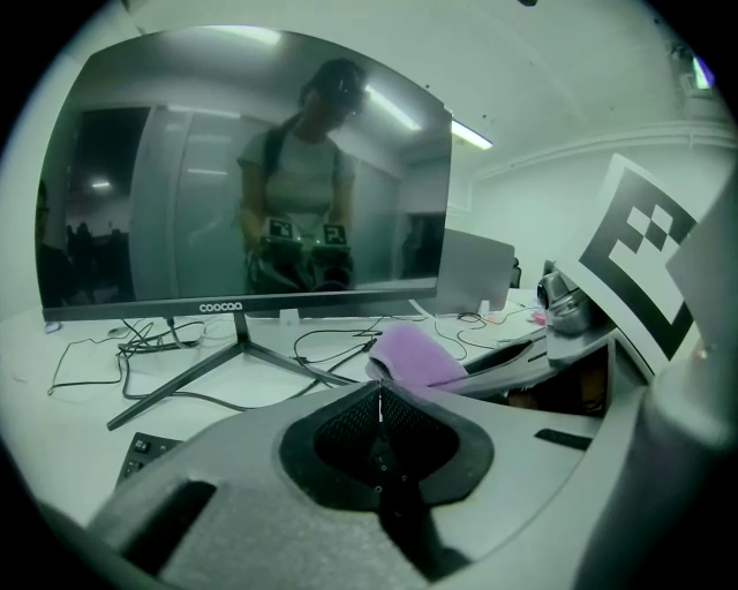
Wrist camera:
Give the range difference of pixel (408, 145) relative to pixel (437, 383).
A. 6.1 cm
B. 9.0 cm
B
At what distance from the camera does the cloth at pixel (414, 350) appear?
A. 8.4 cm
B. 12.3 cm
C. 26.8 cm
D. 18.2 cm
B
Could you estimate how far pixel (469, 179) is from the camera?
A. 306.3 cm
B. 41.9 cm
C. 81.3 cm
D. 157.8 cm
A
How distant is the cloth at pixel (414, 350) from pixel (437, 383)?
A. 2.8 cm
B. 1.7 cm
C. 8.2 cm
D. 4.8 cm
A
Check which of pixel (269, 256) and pixel (497, 252) is farther from the camera.
A. pixel (497, 252)
B. pixel (269, 256)
A
